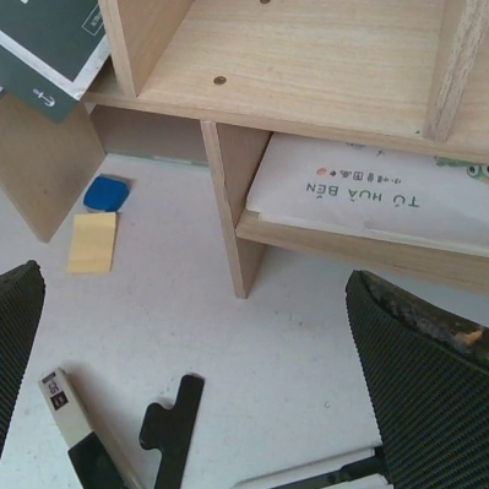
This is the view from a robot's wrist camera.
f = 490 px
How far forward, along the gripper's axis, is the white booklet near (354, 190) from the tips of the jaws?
7.1 inches.
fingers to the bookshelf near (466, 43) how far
6.3 inches.
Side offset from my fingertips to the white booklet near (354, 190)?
4.8 inches right.
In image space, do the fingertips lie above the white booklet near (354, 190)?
No.
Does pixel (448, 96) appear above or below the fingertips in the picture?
Above.
